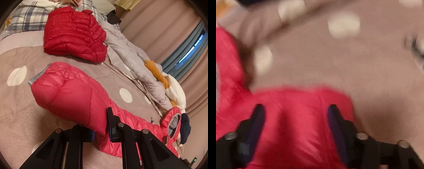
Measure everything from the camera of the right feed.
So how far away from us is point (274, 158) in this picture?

13.7 cm

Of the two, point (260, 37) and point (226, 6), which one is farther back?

point (226, 6)

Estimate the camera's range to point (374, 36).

24.1 cm

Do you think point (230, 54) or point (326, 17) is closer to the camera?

point (230, 54)

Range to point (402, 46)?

21.3 cm

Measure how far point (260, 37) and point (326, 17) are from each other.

15.4 cm

